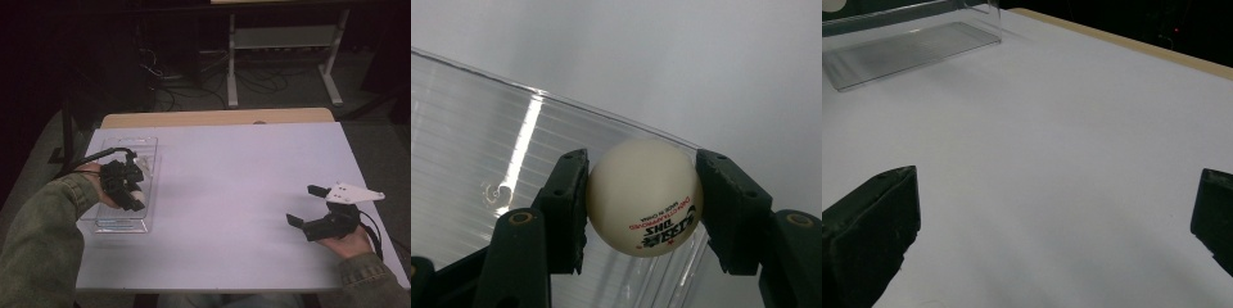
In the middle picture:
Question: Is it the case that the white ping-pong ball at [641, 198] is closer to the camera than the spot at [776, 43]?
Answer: Yes.

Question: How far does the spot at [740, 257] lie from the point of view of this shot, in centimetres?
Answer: About 7.4cm.

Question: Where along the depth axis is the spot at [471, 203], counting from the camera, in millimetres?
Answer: About 217mm.

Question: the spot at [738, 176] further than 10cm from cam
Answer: No.

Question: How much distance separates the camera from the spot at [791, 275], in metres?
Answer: About 0.054m.

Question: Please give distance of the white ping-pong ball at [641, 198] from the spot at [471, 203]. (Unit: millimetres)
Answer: About 186mm.

